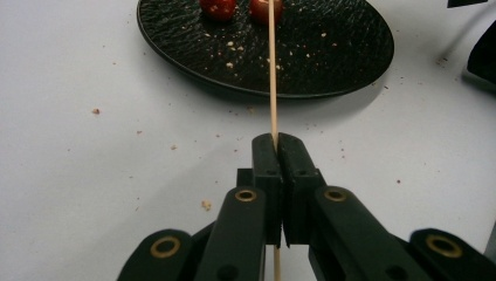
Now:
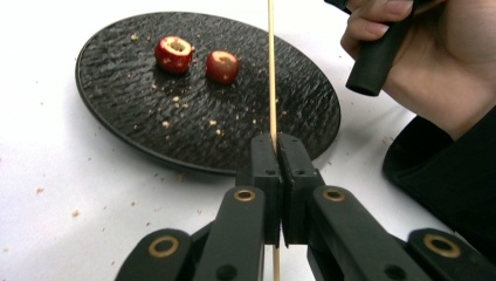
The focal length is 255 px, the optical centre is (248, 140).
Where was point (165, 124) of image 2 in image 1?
[229, 65]
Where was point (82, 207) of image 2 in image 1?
[177, 142]
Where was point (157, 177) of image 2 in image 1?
[231, 113]
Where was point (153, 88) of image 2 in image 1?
[207, 36]
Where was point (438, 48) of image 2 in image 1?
out of view
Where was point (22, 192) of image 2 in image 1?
[126, 135]
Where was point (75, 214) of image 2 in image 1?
[173, 148]
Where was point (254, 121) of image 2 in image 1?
[307, 55]
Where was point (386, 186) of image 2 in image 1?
[446, 103]
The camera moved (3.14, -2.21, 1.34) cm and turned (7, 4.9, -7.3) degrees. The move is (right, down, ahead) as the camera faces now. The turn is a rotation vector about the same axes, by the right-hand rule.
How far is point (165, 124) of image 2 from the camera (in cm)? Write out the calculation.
Match in image 1: (229, 65)
Lens distortion: small
Corrected for the turn = (229, 65) rotated by (-7, -4.9, 7.3) degrees = (215, 94)
Parallax in x = 215 - 165 = 50 px
Pixels from centre = 215 - 248 = -33 px
Depth = (focal length * move right - pixels from centre * move ahead) / parallax = (255 * 3.14 - (-33) * 1.34) / 50 = (800.7 - (-44.22)) / 50 = 844.92 / 50 = 16.9 cm
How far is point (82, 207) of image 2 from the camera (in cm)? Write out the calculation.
Match in image 1: (177, 142)
Lens distortion: small
Corrected for the turn = (177, 142) rotated by (-7, -4.9, 7.3) degrees = (151, 163)
Parallax in x = 151 - 82 = 69 px
Pixels from centre = 151 - 248 = -97 px
Depth = (focal length * move right - pixels from centre * move ahead) / parallax = (255 * 3.14 - (-97) * 1.34) / 69 = (800.7 - (-129.98)) / 69 = 930.68 / 69 = 13.5 cm
